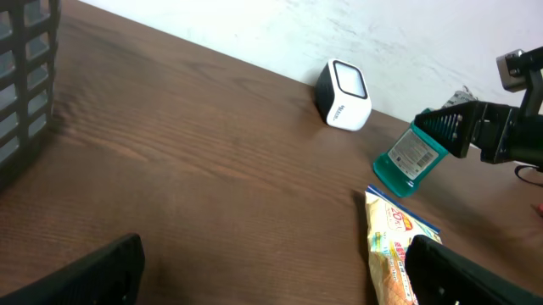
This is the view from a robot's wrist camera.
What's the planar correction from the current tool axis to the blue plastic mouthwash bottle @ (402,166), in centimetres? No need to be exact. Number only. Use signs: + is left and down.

-20, 13

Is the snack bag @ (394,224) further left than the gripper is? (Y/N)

N

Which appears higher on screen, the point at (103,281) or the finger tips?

the finger tips

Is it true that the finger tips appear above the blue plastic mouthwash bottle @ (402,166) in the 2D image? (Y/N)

N

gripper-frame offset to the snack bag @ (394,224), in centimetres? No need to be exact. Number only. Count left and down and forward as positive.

-14, 14, 18

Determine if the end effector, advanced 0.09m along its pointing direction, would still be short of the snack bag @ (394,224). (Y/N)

Y

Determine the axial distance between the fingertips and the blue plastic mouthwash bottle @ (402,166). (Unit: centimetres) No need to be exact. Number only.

30

